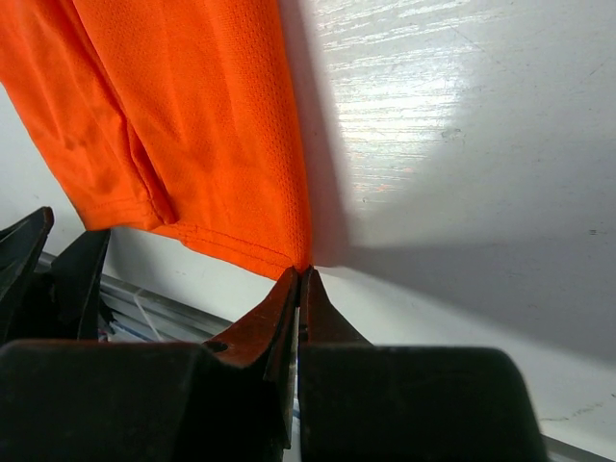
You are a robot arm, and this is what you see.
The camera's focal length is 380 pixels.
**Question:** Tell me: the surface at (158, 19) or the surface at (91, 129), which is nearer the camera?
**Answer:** surface at (158, 19)

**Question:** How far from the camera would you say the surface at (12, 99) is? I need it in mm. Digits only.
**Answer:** 222

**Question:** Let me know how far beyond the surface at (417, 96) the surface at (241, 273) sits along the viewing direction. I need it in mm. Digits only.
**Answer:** 109

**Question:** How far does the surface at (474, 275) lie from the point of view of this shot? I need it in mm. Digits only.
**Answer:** 121

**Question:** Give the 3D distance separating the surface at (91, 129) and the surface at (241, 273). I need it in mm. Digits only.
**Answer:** 111

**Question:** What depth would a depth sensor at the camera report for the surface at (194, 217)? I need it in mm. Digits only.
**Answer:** 190

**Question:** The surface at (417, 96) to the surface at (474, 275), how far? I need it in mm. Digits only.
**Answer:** 59

